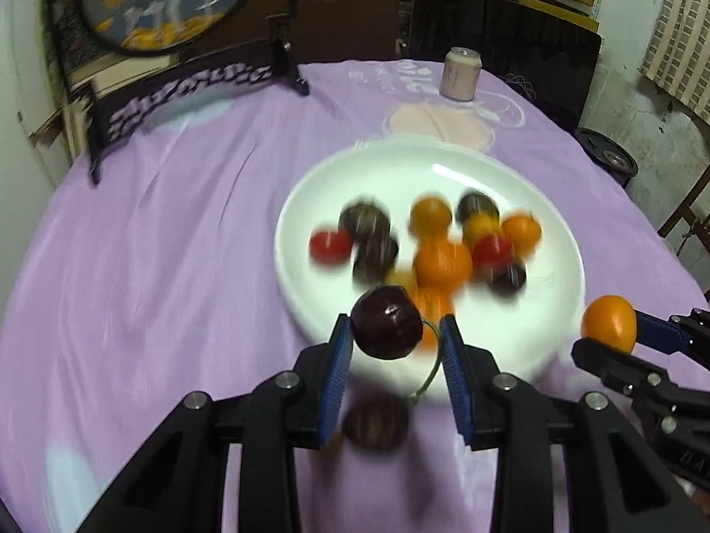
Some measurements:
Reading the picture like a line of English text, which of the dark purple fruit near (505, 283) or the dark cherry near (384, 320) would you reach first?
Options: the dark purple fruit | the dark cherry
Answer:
the dark cherry
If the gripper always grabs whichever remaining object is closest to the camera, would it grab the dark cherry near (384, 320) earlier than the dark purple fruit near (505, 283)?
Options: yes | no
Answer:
yes
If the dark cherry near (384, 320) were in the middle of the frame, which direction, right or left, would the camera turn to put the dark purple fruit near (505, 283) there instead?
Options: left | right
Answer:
right
